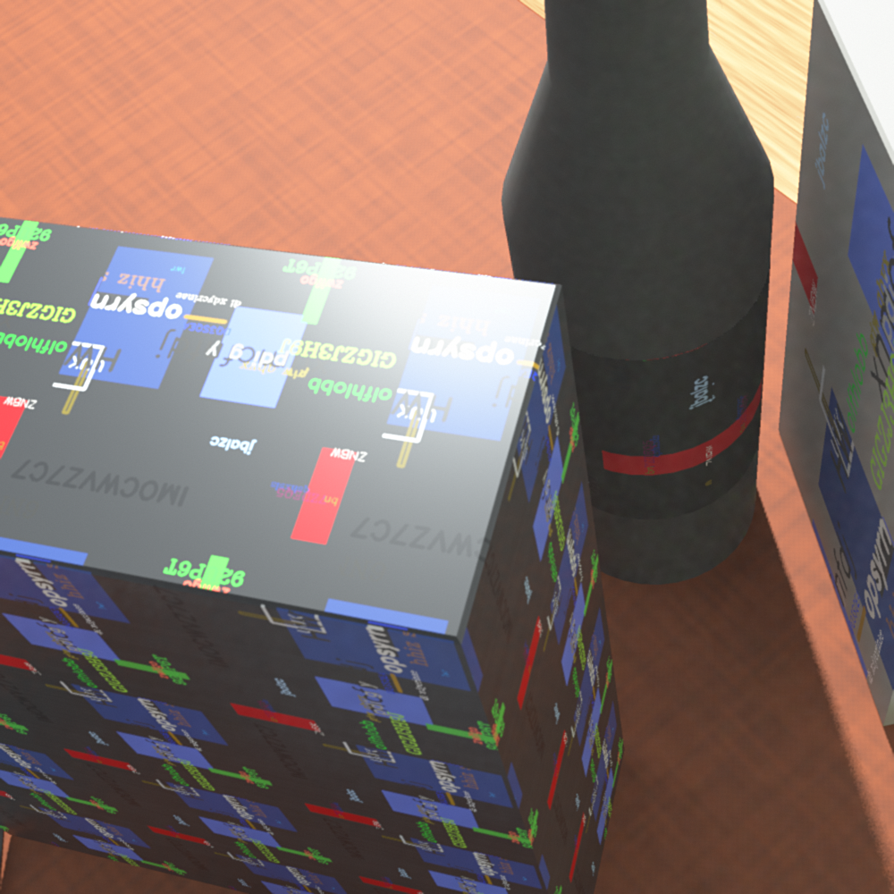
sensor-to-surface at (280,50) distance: 56.4 centimeters.
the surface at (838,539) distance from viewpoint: 39.4 centimeters.
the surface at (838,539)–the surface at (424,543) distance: 22.1 centimeters.
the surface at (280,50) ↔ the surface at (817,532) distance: 28.6 centimeters.
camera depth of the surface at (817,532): 41.9 centimeters.
